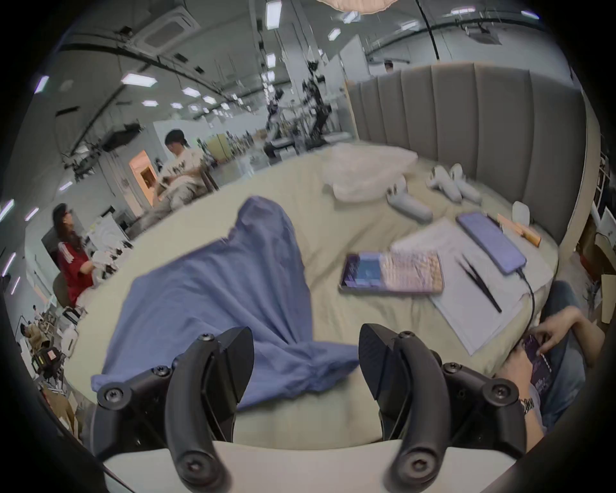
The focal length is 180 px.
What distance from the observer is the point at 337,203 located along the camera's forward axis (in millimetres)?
447

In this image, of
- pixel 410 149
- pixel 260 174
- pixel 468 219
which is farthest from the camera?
pixel 260 174

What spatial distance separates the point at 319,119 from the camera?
2202 mm

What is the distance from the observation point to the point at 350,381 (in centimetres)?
16.3

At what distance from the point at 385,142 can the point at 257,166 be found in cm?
368.4

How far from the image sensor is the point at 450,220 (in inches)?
11.57

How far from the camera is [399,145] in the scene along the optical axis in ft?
2.124

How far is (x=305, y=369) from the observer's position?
0.172 metres

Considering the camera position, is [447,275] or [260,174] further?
[260,174]

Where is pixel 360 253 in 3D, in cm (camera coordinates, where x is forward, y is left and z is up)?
(29.6, -8.7, -1.1)

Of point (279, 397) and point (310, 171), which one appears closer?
point (279, 397)

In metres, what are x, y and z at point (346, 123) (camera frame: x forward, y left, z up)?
(3.249, -0.809, 2.610)

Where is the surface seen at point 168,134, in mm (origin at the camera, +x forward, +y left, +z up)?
(1204, 1360, 1089)

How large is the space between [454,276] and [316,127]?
8.989 feet

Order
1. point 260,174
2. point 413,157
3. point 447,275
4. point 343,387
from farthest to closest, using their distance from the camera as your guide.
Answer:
point 260,174, point 413,157, point 447,275, point 343,387

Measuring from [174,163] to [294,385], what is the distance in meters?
2.057

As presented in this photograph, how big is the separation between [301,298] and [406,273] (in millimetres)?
157

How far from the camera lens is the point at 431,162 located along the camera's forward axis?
0.500 meters

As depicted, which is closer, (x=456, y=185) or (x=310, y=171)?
(x=456, y=185)

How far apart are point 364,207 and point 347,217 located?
0.052m

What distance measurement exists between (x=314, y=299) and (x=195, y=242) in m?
0.461

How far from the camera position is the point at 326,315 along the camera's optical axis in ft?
0.769

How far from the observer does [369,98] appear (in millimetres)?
649
